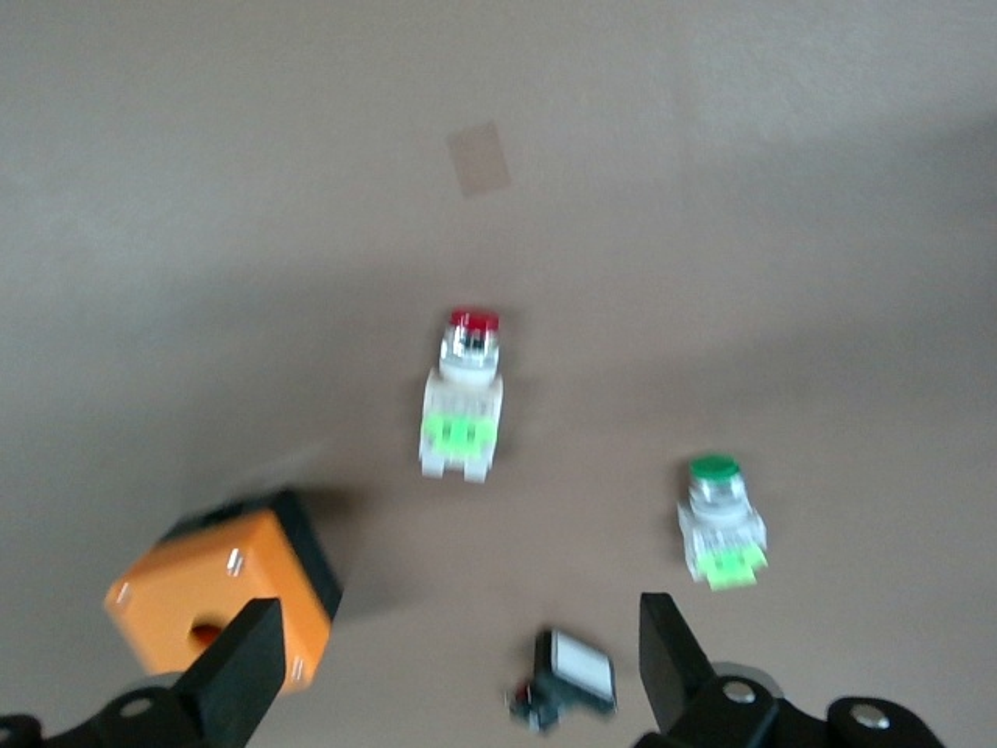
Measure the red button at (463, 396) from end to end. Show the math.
True size ≈ 8.0 cm
Opposite edges: (454, 470), (474, 309)
Apparent size = sqrt((474 - 454)^2 + (470 - 309)^2) = 162 px
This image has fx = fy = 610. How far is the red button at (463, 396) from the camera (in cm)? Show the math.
Distance from the camera = focal length * true size / apparent size = 610 * 8.0 / 162 = 30.1 cm
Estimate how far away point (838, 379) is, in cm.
31.3
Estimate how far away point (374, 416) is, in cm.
31.3
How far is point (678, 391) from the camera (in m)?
0.313
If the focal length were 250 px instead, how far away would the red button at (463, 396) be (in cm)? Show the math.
Distance from the camera = focal length * true size / apparent size = 250 * 8.0 / 162 = 12.3 cm
